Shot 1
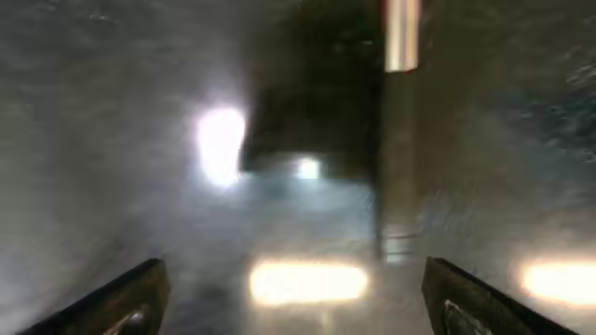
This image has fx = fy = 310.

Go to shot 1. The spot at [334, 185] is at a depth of 0.170 m.
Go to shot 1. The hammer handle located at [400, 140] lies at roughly 0.165 m from the camera.
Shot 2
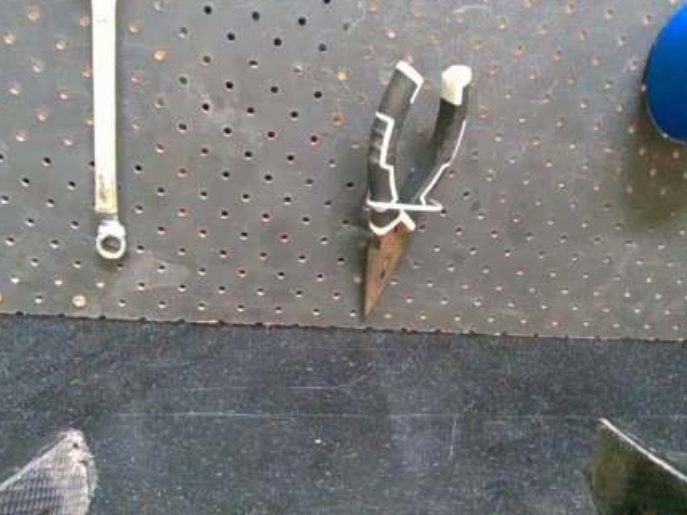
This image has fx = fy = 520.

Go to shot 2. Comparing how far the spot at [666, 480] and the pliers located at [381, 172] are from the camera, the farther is the pliers located at [381, 172].
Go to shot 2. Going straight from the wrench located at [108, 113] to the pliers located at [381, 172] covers 0.159 m.
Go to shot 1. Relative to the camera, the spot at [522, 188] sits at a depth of 0.175 m.
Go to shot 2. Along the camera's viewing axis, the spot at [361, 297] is 0.369 m out.
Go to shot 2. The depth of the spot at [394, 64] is 0.308 m.
